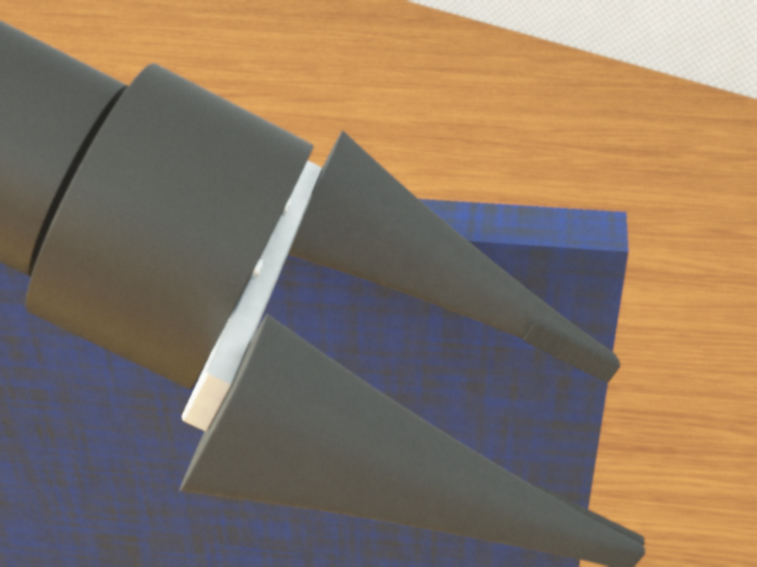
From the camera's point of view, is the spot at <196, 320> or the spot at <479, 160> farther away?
The spot at <479, 160>, I'd say.
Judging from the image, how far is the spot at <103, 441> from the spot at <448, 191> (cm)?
I get 169.1 cm.
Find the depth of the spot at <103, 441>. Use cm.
41.8 cm or so.
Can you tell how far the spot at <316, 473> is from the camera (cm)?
22.1 cm or so.
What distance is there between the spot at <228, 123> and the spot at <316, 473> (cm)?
They're about 8.2 cm apart.
